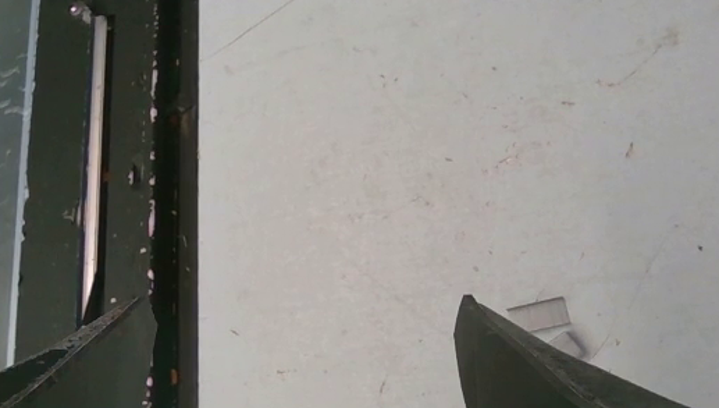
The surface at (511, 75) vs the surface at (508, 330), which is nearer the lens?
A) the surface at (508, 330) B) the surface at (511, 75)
A
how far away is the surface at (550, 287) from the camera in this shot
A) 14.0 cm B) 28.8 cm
B
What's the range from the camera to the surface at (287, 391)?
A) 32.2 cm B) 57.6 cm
A
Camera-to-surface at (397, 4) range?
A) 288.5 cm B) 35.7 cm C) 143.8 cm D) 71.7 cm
B
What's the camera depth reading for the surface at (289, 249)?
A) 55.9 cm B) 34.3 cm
B
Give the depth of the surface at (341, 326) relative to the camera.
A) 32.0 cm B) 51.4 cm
A
